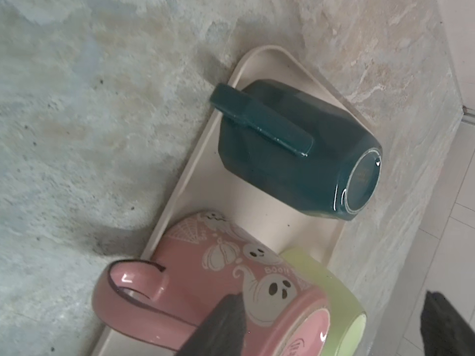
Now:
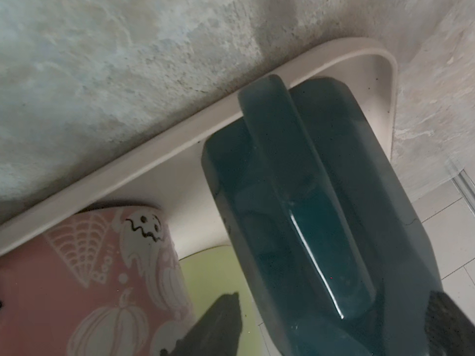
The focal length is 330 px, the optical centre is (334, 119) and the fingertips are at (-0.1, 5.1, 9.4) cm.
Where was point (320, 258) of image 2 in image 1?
[274, 135]
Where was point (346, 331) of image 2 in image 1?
[313, 164]
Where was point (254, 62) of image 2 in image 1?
[213, 92]
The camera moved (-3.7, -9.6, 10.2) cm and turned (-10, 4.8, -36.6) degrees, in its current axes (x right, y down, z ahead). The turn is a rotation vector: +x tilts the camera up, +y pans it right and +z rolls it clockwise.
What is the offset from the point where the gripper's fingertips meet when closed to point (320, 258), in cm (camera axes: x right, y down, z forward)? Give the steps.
Same point in image 1: (274, 135)
Lens distortion: small
Corrected for the turn = (274, 135) rotated by (10, -4.8, 36.6) degrees = (266, 31)
Disparity in y = 31 - 258 = -227 px
Pixels from centre = 31 - 119 = -88 px
Depth = (focal length * move down - pixels from centre * move ahead) / disparity = (330 * (-9.6) - (-88) * 10.2) / (-227) = (-3168 - (-897.6)) / (-227) = -2270.4 / (-227) = 10.0 cm
Right of the camera: about -0.4 cm
Down from the camera: about 3.9 cm
From the fingertips = (right, down, depth) - fingertips = (-0.4, 3.9, 10.0) - (-0.1, 5.1, 9.4) = (-0.3, -1.2, 0.6) cm
Between the fingers? maybe
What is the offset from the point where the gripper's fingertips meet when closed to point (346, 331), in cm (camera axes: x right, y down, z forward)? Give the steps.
Same point in image 1: (313, 164)
Lens distortion: small
Corrected for the turn = (313, 164) rotated by (10, -4.8, 36.6) degrees = (282, 80)
Disparity in y = 80 - 331 = -251 px
Pixels from centre = 80 - 119 = -39 px
Depth = (focal length * move down - pixels from centre * move ahead) / disparity = (330 * (-9.6) - (-39) * 10.2) / (-251) = (-3168 - (-397.8)) / (-251) = -2770.2 / (-251) = 11.0 cm
Right of the camera: about 0.4 cm
Down from the camera: about 6.6 cm
From the fingertips = (right, down, depth) - fingertips = (0.4, 6.6, 11.0) - (-0.1, 5.1, 9.4) = (0.5, 1.5, 1.6) cm
Between the fingers? no
